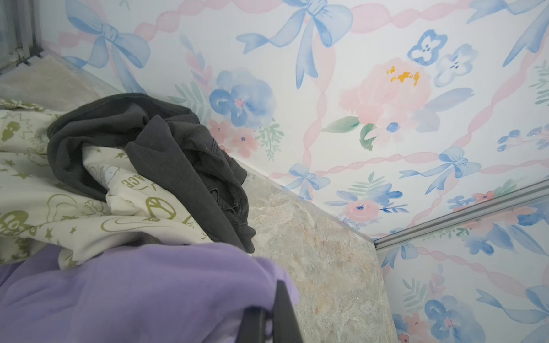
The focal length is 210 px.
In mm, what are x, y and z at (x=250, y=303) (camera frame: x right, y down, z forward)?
(-9, 45, 77)

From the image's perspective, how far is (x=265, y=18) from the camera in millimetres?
373

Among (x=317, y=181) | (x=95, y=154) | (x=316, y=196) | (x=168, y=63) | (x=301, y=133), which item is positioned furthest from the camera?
(x=316, y=196)

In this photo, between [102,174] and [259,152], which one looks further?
[259,152]

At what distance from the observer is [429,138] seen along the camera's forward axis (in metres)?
0.550

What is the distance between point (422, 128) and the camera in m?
0.531

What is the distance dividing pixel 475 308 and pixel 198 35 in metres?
0.997

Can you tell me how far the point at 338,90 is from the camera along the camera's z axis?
1.530 feet

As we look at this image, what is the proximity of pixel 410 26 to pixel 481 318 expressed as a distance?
2.519 ft

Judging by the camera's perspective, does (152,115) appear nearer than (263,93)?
Yes

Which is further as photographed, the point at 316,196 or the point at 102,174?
the point at 316,196

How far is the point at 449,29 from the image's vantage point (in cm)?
38.4

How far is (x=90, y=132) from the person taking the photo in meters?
0.299

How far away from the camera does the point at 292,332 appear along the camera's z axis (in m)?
0.065

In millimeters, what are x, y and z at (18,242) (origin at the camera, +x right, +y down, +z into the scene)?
(-230, 59, 181)

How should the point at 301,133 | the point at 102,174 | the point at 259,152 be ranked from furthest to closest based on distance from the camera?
the point at 259,152, the point at 301,133, the point at 102,174

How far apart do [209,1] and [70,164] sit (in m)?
0.321

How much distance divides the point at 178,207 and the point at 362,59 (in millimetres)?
418

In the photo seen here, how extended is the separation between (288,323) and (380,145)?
0.585m

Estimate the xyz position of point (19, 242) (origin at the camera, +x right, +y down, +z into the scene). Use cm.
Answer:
(-22.9, 5.9, 18.1)

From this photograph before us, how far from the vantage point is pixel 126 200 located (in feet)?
0.656

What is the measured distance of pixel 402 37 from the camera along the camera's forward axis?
394 mm

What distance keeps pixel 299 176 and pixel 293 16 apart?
401 mm
